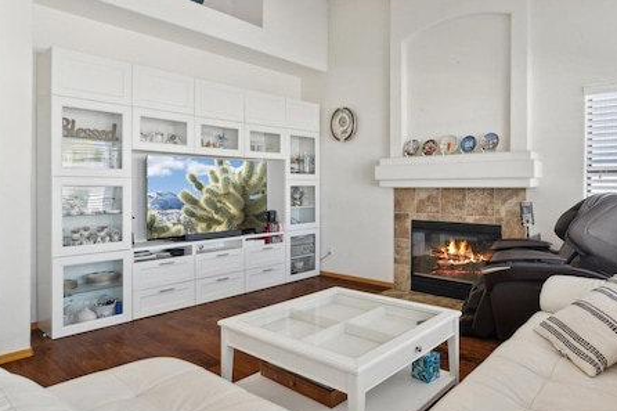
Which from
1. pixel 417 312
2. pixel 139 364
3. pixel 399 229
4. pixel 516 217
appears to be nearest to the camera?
pixel 139 364

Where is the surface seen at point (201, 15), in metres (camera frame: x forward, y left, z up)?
(4.06, 0.94, 1.70)

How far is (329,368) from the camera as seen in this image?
170cm

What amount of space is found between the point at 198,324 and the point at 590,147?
369cm

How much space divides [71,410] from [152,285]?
10.2 feet

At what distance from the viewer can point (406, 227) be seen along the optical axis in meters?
4.73

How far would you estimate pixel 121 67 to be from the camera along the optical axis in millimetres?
3750

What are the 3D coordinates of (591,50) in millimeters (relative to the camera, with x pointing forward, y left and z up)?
(3569, -2465, 1350)

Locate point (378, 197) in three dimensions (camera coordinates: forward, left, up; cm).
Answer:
(494, -80, 9)

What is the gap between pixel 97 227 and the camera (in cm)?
377

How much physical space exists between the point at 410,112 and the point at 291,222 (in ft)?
5.98

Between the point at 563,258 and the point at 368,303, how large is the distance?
1557 millimetres

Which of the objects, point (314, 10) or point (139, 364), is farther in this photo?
point (314, 10)

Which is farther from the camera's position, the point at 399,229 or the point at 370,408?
the point at 399,229

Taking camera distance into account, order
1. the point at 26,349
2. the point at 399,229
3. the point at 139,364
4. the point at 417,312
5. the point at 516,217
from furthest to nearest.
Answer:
the point at 399,229
the point at 516,217
the point at 26,349
the point at 417,312
the point at 139,364

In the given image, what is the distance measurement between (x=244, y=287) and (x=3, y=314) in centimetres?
205

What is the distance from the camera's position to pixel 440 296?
4.46 meters

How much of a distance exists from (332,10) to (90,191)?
3316mm

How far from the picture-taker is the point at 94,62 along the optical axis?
3.61 meters

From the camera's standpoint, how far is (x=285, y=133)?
16.4ft

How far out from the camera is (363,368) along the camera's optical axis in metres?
1.62

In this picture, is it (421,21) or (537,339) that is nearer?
(537,339)

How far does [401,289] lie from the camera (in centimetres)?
472
